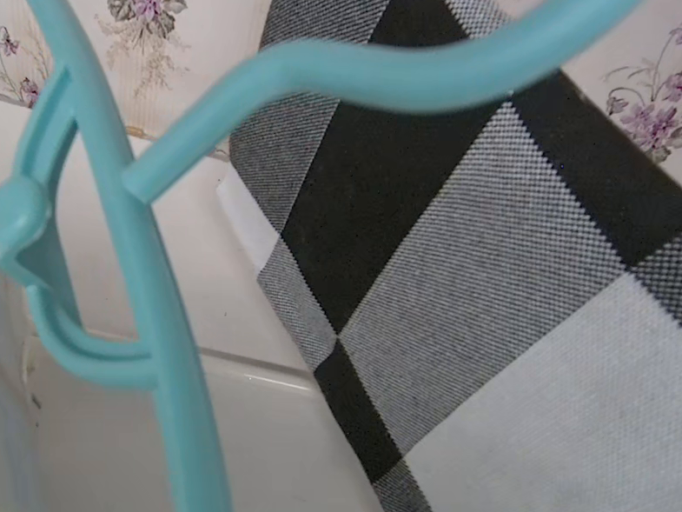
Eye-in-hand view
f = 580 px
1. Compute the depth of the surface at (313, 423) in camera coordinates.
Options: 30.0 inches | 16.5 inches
16.5 inches
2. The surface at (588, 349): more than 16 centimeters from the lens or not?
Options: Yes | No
Yes
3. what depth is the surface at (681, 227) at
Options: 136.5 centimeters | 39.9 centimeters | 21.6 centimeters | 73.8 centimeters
21.6 centimeters
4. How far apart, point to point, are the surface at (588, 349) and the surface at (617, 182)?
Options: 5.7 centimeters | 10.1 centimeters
5.7 centimeters
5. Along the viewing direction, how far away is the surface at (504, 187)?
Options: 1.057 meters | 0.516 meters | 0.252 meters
0.252 meters
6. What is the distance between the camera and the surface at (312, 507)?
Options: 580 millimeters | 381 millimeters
381 millimeters
